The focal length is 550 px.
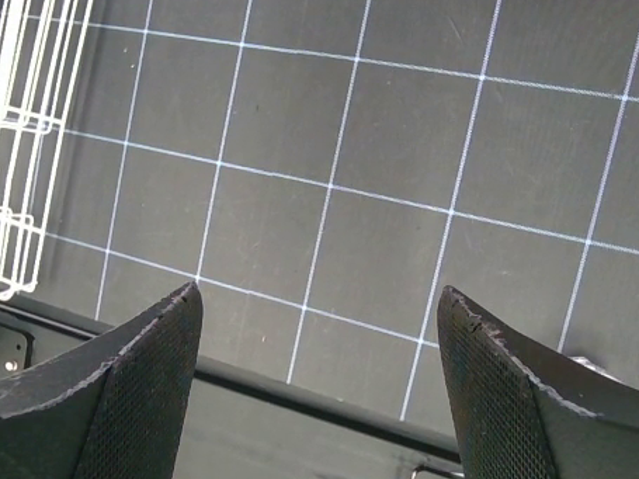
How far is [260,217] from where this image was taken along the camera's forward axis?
0.496 m

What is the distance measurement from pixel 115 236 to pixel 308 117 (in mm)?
228

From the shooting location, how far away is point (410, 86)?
17.60 inches

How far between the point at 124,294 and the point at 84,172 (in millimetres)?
130

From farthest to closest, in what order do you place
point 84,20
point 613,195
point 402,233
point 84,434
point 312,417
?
1. point 84,20
2. point 312,417
3. point 402,233
4. point 613,195
5. point 84,434

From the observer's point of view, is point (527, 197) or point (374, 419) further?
point (374, 419)

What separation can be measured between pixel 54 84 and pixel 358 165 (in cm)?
33.2

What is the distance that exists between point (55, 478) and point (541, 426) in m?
0.065

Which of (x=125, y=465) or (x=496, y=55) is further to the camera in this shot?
(x=496, y=55)

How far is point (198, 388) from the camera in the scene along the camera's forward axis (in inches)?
20.52

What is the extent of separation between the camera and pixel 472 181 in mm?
435

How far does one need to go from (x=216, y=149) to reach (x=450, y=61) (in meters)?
0.219

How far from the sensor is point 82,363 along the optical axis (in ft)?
0.301

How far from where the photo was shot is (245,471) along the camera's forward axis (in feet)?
1.670

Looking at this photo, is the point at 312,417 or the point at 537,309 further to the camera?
the point at 312,417

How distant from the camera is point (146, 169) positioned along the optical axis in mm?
531

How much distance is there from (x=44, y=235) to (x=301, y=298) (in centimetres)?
28.7

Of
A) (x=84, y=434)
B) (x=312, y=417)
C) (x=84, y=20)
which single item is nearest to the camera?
(x=84, y=434)

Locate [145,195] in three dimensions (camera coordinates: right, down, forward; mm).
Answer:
(-168, -42, 533)

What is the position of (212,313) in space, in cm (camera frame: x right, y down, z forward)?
(-9.9, 6.9, 51.6)

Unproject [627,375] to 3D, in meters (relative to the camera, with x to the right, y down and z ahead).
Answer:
(0.230, 0.102, 0.407)

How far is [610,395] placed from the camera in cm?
7.7

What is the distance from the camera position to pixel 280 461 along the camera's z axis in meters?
0.497
